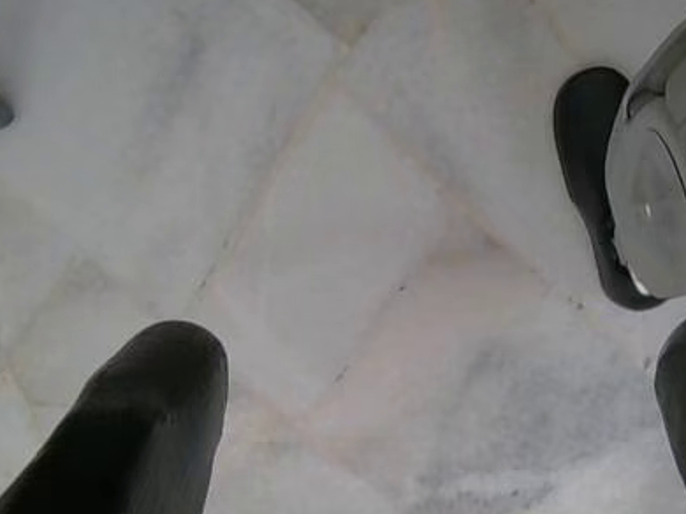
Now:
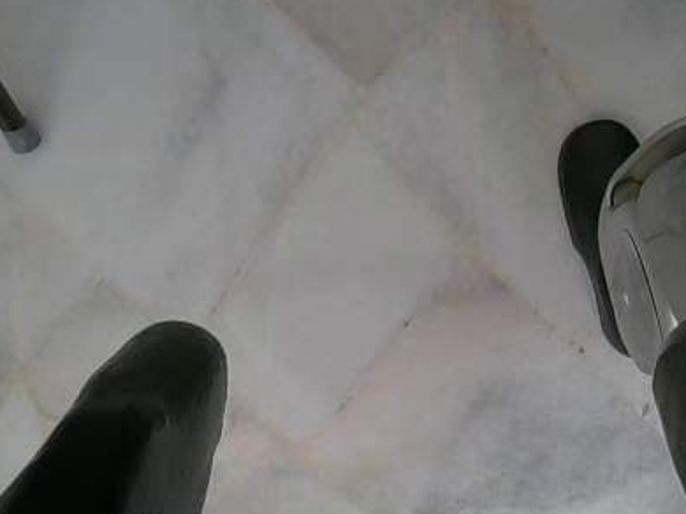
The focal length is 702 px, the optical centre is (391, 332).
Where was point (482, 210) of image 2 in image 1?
[474, 167]
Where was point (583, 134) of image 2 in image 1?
[575, 84]
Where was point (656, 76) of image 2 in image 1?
[646, 22]
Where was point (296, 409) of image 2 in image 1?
[292, 381]
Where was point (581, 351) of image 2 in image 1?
[580, 307]
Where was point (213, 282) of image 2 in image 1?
[201, 255]
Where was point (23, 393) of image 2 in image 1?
[10, 380]
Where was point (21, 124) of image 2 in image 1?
out of view
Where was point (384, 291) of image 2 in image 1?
[377, 256]
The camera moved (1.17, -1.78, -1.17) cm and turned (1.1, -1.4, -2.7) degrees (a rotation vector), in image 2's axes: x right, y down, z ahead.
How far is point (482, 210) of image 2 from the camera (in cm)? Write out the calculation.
Same point in image 1: (474, 167)
Lens distortion: small
With the camera's turn undone = (474, 167) rotated by (-1.1, 1.4, 2.7) degrees = (498, 185)
Disparity in y = 185 - 210 = -25 px
Pixels from centre = 185 - 332 = -147 px
Depth = (focal length * move down - pixels from centre * move ahead) / disparity = (702 * (-1.78) - (-147) * (-1.17)) / (-25) = (-1249.56 - 171.99) / (-25) = -1421.55 / (-25) = 56.9 cm
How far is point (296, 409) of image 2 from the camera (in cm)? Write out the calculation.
Same point in image 1: (292, 381)
Lens distortion: small
With the camera's turn undone = (292, 381) rotated by (-1.1, 1.4, 2.7) degrees = (307, 390)
Disparity in y = 390 - 409 = -19 px
Pixels from centre = 390 - 332 = 58 px
Depth = (focal length * move down - pixels from centre * move ahead) / disparity = (702 * (-1.78) - 58 * (-1.17)) / (-19) = (-1249.56 - (-67.86)) / (-19) = -1181.7 / (-19) = 62.2 cm
